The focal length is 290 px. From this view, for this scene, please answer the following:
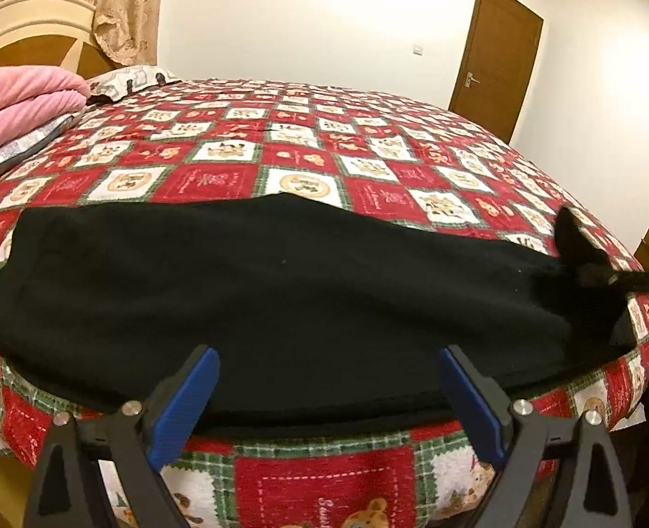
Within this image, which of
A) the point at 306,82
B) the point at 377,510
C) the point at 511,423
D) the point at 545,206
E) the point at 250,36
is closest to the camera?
the point at 511,423

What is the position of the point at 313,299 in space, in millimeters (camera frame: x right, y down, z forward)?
(-7, 21, 165)

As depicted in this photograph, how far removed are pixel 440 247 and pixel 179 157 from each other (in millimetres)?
311

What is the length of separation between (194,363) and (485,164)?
673mm

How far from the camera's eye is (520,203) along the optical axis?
0.388 m

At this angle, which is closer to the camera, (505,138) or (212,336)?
(212,336)

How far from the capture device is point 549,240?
1.020ft

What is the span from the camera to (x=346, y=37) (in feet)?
5.747

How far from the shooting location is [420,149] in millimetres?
503

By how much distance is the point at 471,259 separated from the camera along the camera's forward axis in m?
0.214

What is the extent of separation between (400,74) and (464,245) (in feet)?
8.072

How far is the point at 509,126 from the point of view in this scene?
2.334 m

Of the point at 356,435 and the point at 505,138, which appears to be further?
the point at 505,138

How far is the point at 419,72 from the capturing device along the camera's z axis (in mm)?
2005

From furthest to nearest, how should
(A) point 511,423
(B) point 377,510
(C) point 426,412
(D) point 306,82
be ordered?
(D) point 306,82 → (C) point 426,412 → (B) point 377,510 → (A) point 511,423

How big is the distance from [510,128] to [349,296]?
3.305 meters

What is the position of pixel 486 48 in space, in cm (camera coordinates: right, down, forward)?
(150.5, -202.4, 178.5)

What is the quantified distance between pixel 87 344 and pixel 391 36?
263.4 cm

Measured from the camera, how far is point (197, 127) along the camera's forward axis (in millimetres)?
426

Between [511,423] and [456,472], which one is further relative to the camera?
[456,472]

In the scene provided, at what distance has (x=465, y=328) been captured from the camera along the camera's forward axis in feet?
0.550

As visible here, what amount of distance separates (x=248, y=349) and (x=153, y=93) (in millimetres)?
1069

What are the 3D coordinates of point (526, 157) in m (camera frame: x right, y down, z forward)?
(2.087, -1.110, 2.272)
